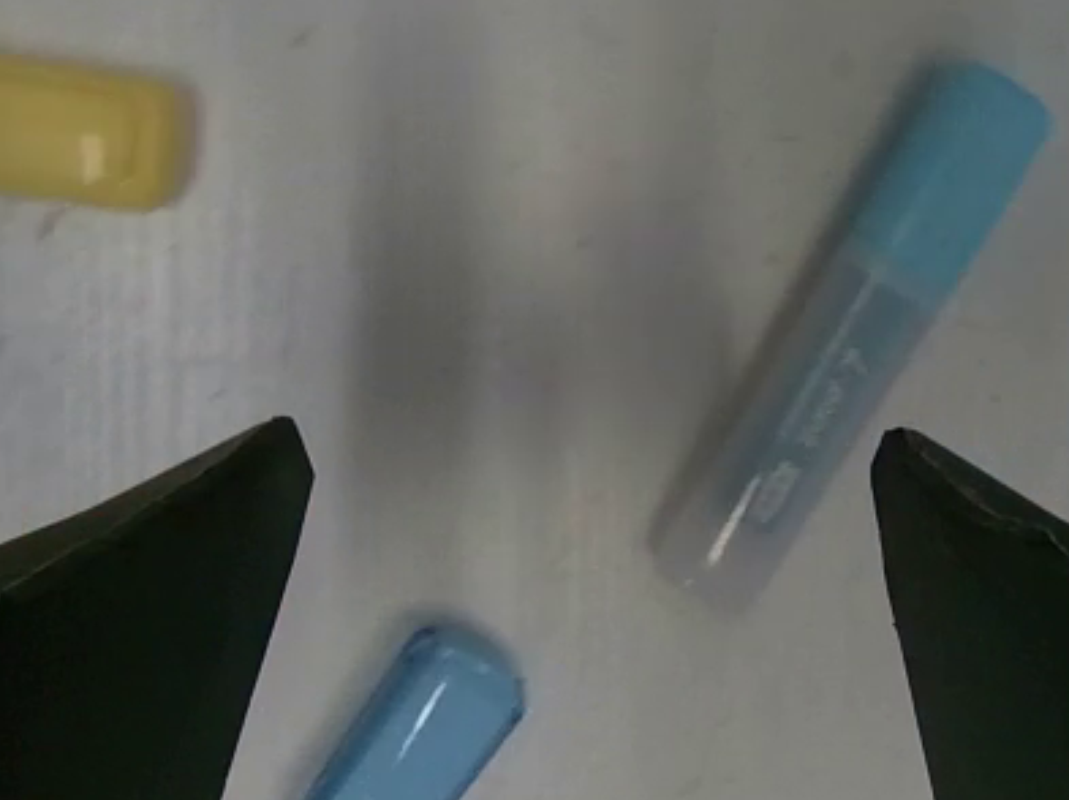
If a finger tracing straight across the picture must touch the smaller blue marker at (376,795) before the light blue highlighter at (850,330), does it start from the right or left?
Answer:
left
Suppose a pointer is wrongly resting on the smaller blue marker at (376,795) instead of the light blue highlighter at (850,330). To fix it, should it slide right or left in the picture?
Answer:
right
